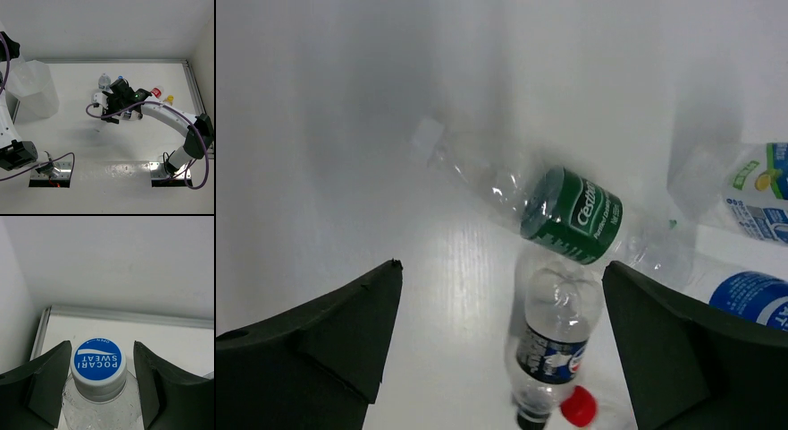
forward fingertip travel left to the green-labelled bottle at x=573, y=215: 0.086 meters
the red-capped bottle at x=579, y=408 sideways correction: 0.066 meters right
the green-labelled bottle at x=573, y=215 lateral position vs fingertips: 0.050 meters right
